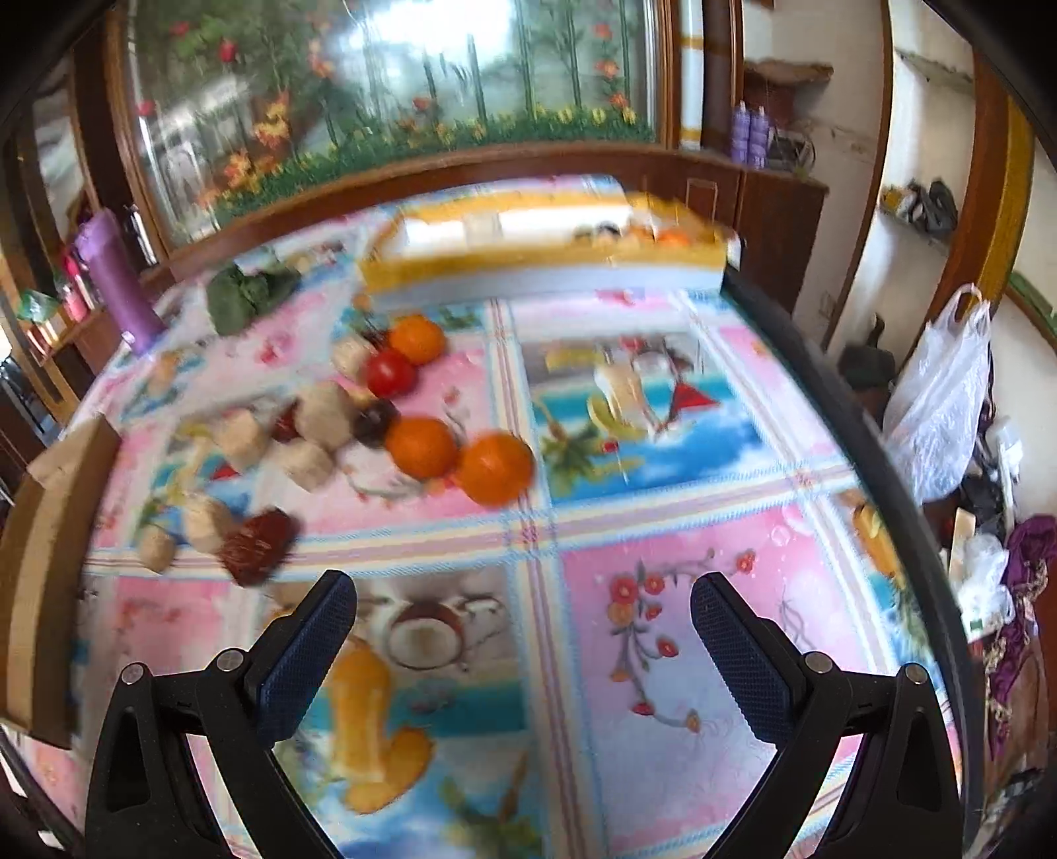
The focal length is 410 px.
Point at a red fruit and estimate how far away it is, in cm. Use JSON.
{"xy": [390, 374], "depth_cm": 21.6}
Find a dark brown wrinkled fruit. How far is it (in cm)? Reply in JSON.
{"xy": [251, 553], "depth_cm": 15.0}
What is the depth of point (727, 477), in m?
0.179
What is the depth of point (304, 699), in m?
0.068
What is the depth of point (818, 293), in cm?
114.7
